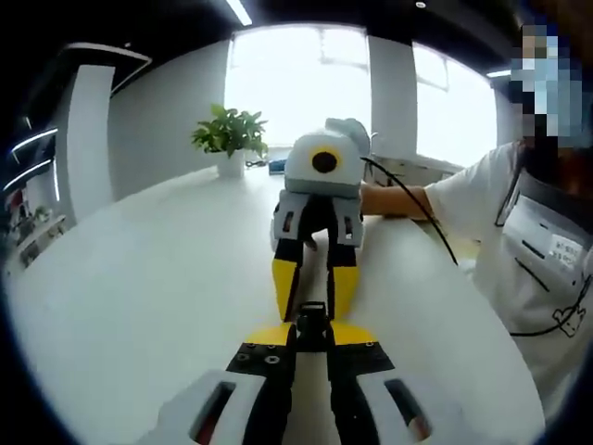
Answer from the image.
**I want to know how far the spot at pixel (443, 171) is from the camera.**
83.7 inches

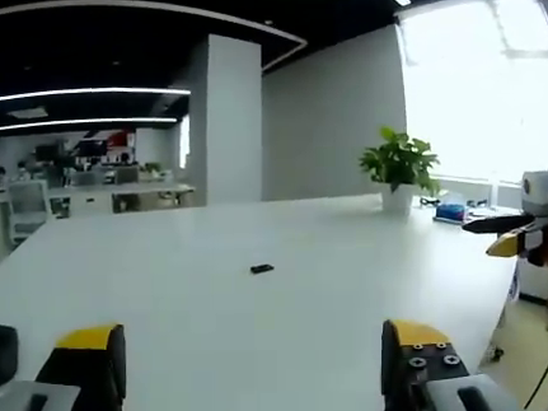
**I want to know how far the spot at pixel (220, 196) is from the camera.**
146.3 inches

